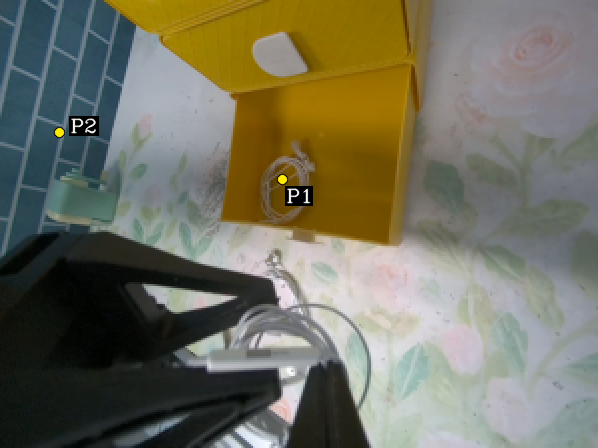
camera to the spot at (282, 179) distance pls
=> The camera is 317 millimetres from the spot at (282, 179).
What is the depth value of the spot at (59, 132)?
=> The spot at (59, 132) sits about 553 millimetres away.
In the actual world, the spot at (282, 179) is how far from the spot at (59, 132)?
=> Best guess: 529 millimetres.
